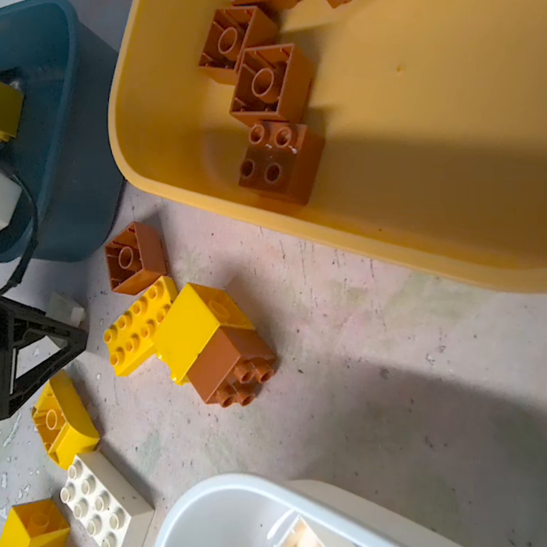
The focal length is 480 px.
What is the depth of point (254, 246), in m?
0.267
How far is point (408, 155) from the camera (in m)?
0.214
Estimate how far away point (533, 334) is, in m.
0.180
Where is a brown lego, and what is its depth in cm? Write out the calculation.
Pixel: (135, 257)
Edges: (129, 225), (142, 290)
Apparent size = sqrt((142 - 129)^2 + (290 - 225)^2) = 66 px
Real size: about 3.9 cm
Distance from the camera = focal length * real size / apparent size = 480 * 3.9 / 66 = 28.4 cm
